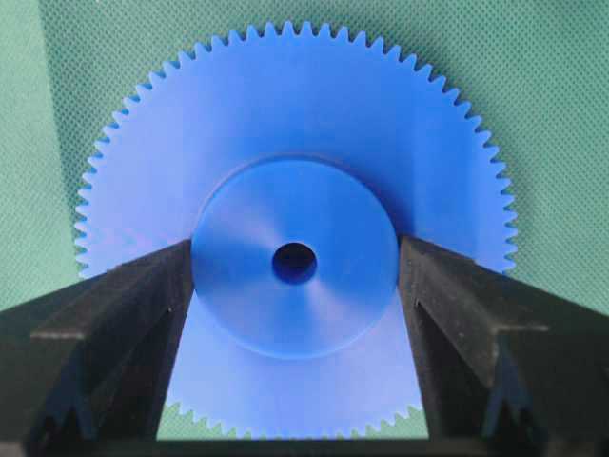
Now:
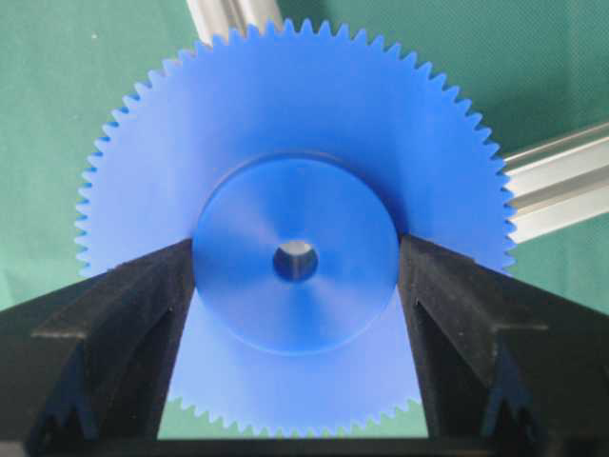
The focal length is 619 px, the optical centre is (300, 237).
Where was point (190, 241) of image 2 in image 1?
moved
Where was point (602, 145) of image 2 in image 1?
out of view
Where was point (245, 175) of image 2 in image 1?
moved
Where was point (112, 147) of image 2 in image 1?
moved
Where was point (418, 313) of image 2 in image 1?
on the gripper
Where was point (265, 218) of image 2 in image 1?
moved
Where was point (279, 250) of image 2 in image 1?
moved
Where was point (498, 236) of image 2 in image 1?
moved
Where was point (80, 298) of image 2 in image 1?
on the gripper
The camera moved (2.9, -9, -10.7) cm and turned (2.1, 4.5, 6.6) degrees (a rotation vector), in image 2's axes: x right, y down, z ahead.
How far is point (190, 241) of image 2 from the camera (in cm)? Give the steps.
Same point in image 1: it moved, so can't triangulate
Depth ≈ 15.0 cm
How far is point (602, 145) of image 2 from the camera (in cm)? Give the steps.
Same point in image 1: out of view, so can't triangulate
Depth ≈ 25.8 cm
